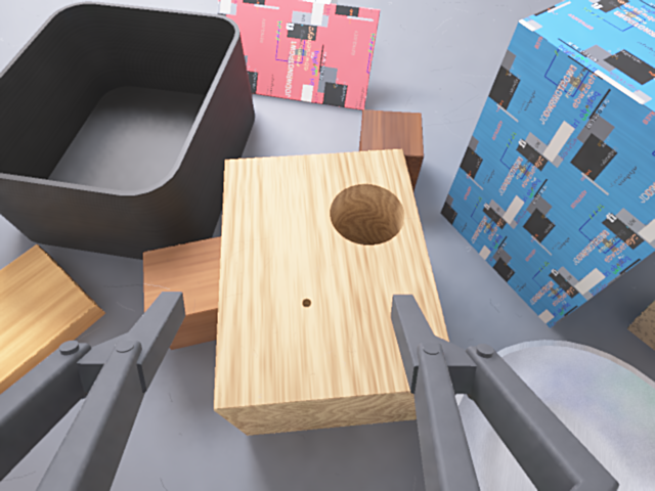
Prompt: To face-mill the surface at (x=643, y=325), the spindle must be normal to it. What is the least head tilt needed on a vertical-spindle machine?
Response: Approx. 90 degrees

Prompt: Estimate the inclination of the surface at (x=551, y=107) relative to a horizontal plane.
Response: Approx. 90 degrees

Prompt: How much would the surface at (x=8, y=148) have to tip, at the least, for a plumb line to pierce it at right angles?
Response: Approx. 90 degrees

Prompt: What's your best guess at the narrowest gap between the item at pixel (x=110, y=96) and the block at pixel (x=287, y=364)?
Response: Approx. 0.024 metres

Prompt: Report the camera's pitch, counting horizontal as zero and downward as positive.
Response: Approx. 59 degrees

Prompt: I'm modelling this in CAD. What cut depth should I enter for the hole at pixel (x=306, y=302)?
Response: Approx. 0.007 metres

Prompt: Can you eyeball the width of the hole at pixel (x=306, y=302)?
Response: Approx. 0.004 metres

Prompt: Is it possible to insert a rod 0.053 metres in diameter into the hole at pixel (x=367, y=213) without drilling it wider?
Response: No

